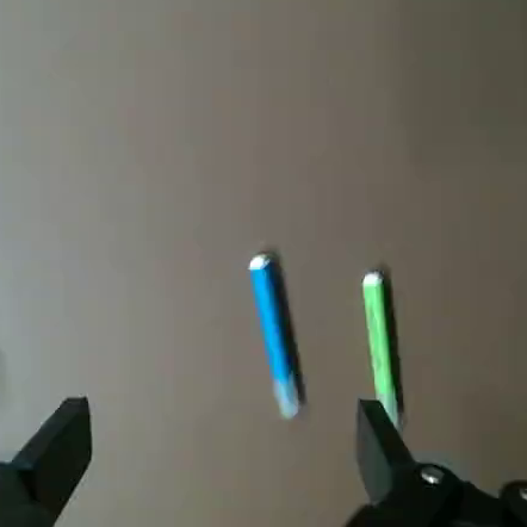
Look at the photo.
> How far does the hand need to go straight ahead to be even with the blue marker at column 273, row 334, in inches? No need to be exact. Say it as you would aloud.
Eight inches.
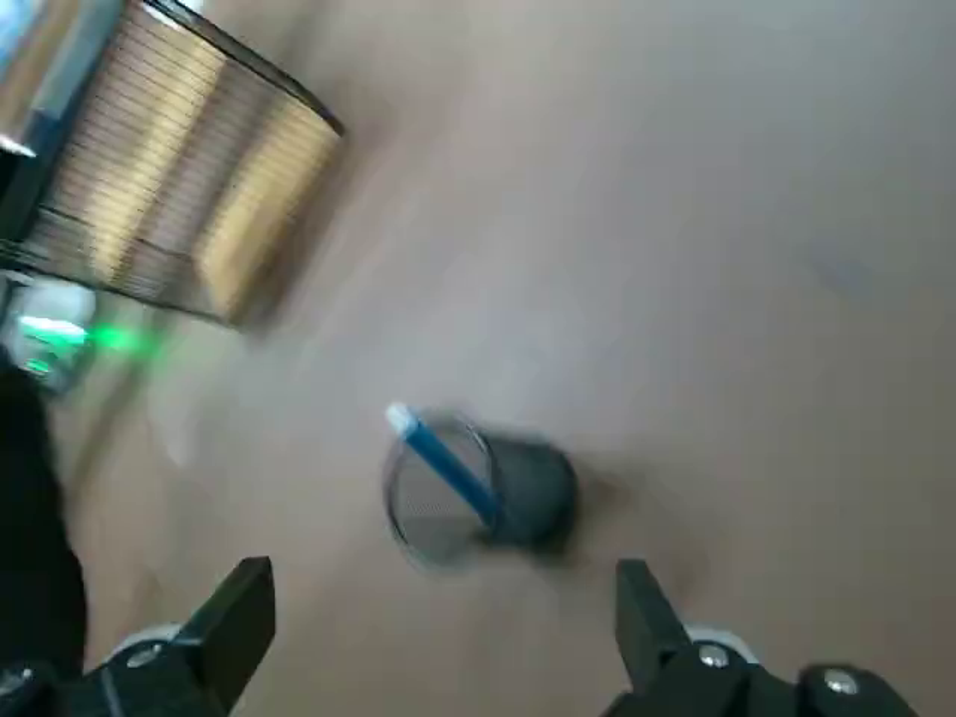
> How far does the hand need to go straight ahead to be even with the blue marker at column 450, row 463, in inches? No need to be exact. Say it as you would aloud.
Seven inches.
